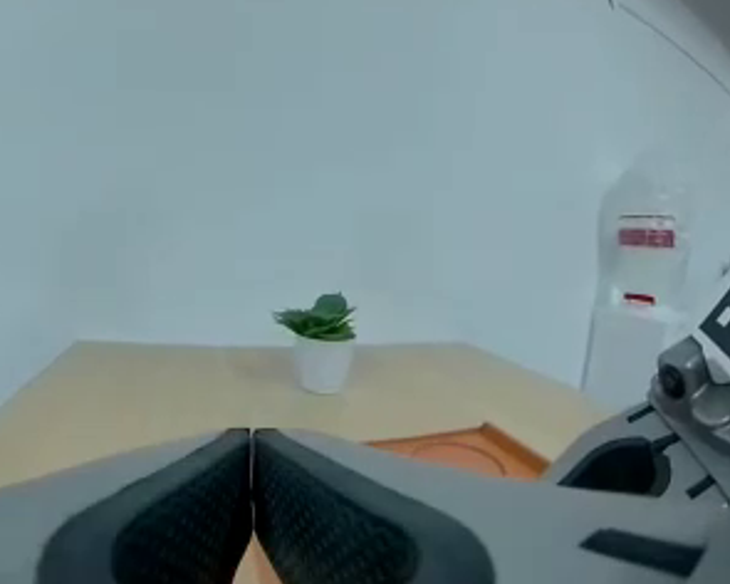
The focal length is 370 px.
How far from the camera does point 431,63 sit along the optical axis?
934 mm

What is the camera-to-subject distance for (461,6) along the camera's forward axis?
0.964m

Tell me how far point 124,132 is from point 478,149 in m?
0.914

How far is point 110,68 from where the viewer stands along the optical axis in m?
0.596

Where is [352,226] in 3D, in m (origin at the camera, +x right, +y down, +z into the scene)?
(-0.026, -0.155, 0.889)

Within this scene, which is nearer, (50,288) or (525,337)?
(50,288)

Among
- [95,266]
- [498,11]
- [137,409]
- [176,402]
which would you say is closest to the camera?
[137,409]

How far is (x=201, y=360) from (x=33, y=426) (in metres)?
0.369

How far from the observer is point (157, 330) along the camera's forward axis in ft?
2.395

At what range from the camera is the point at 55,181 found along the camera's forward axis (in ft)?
1.916

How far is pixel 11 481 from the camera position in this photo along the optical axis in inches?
9.13

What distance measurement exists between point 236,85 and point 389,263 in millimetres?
561

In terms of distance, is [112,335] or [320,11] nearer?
[112,335]

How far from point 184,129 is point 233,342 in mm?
497

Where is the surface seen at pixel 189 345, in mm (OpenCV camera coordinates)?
(-380, 127, 762)

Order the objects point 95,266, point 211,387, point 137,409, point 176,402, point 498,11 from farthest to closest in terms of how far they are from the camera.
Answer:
point 498,11
point 95,266
point 211,387
point 176,402
point 137,409

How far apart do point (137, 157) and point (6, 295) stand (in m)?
0.440

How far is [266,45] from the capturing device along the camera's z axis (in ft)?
2.433

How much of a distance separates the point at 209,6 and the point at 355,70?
39.1 cm

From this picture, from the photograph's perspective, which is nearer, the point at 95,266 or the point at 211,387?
the point at 211,387

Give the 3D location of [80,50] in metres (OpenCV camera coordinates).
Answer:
(-0.598, -0.542, 0.557)

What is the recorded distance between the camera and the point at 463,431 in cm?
38.6

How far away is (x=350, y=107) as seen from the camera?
2.787 ft
